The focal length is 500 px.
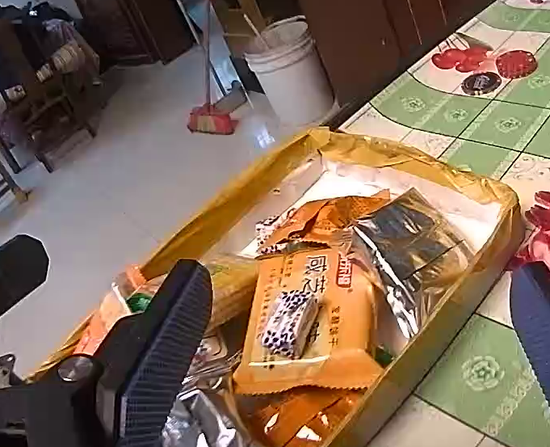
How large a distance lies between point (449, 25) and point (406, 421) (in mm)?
446

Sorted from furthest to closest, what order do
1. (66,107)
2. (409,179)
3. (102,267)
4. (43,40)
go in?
(66,107), (43,40), (102,267), (409,179)

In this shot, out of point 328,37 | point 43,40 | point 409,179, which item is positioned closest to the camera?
point 409,179

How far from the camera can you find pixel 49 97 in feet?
9.587

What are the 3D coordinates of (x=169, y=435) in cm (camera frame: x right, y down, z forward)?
(-5.3, 10.2, 22.1)

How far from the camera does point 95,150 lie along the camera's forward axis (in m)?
2.897

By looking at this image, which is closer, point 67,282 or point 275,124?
point 67,282

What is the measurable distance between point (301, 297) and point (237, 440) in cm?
7.8

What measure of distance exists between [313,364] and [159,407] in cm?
15.0

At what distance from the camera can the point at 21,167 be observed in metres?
3.276

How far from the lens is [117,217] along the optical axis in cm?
214.9

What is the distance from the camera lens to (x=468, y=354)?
0.240m

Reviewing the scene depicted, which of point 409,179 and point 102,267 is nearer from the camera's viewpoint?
point 409,179

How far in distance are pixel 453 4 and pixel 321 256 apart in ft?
4.511

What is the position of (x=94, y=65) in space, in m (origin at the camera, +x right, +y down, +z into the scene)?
(-1.309, -1.055, 3.242)

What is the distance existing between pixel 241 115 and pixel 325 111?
506 millimetres

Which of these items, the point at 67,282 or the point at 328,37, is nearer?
the point at 328,37

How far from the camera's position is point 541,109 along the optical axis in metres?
0.348

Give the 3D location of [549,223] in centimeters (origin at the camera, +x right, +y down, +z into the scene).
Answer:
(16.5, 0.5, 27.1)

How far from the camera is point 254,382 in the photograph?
0.244 metres

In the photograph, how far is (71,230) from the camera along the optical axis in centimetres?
224.2

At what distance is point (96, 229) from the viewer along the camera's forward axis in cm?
215.0

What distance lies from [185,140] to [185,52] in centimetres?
159.5
